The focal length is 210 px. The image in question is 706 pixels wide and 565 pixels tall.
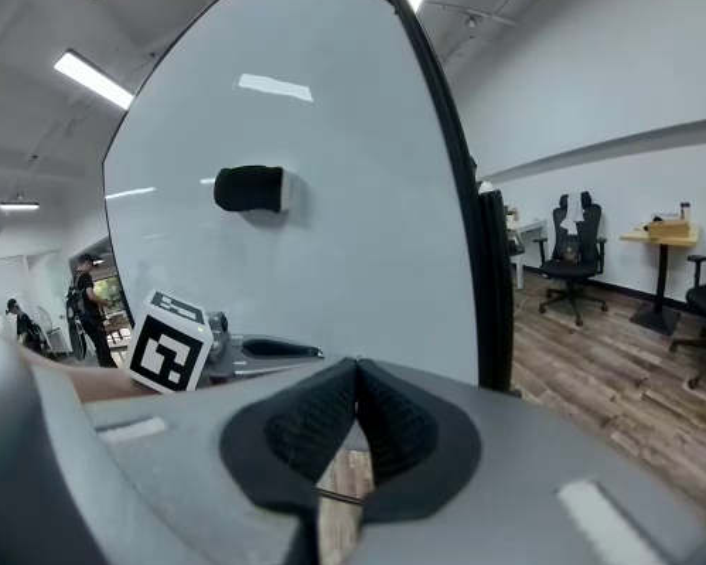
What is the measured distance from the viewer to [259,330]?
353 millimetres

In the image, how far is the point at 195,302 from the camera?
40.9 cm

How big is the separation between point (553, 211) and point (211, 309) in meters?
2.860

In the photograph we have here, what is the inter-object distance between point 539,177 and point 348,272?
2931 mm

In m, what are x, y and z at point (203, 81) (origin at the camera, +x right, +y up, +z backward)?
(-0.283, 0.356, -0.241)

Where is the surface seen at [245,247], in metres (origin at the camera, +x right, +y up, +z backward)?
(-0.166, 0.052, -0.307)

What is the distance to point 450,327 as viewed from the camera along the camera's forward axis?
0.791ft

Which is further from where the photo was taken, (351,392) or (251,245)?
(251,245)

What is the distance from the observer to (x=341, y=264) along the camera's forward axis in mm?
261

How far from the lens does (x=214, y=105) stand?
249 millimetres

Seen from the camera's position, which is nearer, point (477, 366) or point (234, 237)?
point (477, 366)

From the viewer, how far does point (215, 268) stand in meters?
0.348

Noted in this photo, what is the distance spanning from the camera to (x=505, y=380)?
22.5 centimetres

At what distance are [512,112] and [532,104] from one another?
299mm

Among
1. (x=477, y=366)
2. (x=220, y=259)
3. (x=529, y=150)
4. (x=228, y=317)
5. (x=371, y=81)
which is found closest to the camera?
(x=371, y=81)

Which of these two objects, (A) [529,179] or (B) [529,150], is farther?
(A) [529,179]

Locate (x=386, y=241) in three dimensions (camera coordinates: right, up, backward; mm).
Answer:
(38, 46, -234)

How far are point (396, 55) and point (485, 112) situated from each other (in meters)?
3.288

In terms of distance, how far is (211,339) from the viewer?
152 mm

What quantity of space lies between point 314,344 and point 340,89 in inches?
13.59

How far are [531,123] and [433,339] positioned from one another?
115.33 inches

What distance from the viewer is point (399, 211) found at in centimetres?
21.9

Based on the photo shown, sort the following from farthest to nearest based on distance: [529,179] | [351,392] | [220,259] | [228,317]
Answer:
[529,179], [228,317], [220,259], [351,392]
